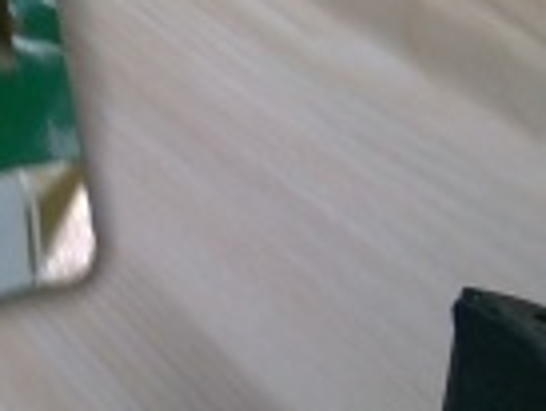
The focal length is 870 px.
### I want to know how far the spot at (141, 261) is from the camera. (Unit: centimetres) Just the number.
17.8

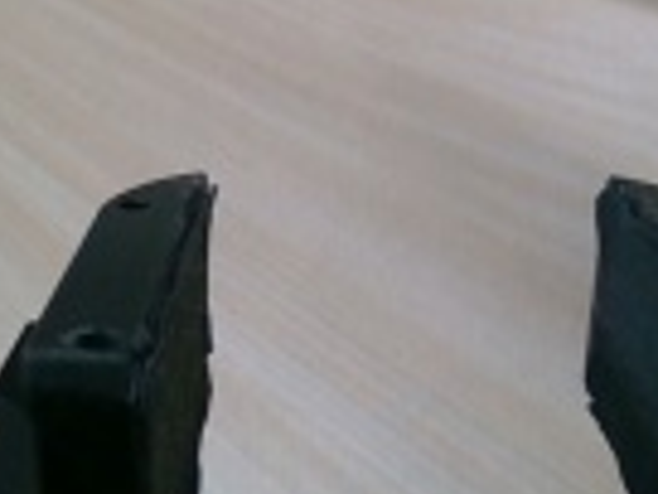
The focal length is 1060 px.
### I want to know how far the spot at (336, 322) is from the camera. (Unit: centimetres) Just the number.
20.9

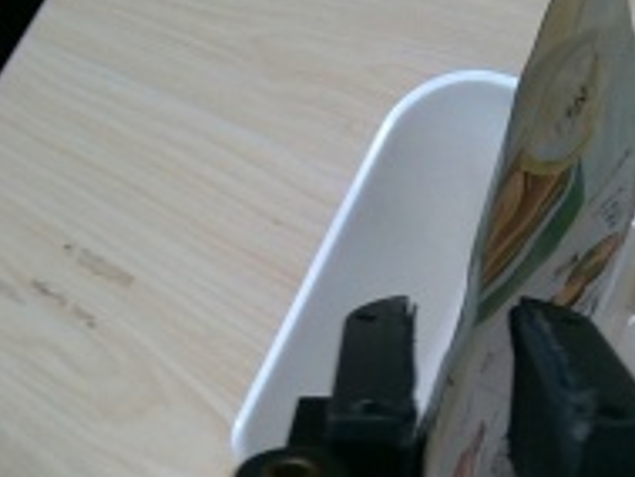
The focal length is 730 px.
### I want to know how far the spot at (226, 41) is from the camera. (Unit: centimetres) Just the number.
37.2

